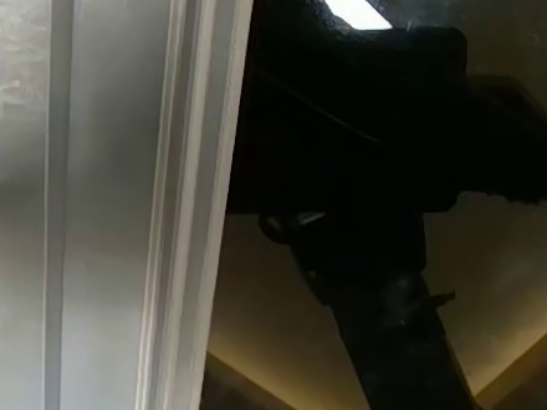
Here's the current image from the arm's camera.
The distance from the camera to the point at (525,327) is 15.3 cm.
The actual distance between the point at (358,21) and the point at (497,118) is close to 2.8 cm.
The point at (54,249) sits 13.0 cm from the camera.
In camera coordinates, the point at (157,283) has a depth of 13.6 cm.
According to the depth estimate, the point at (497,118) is 13.5 cm from the camera.
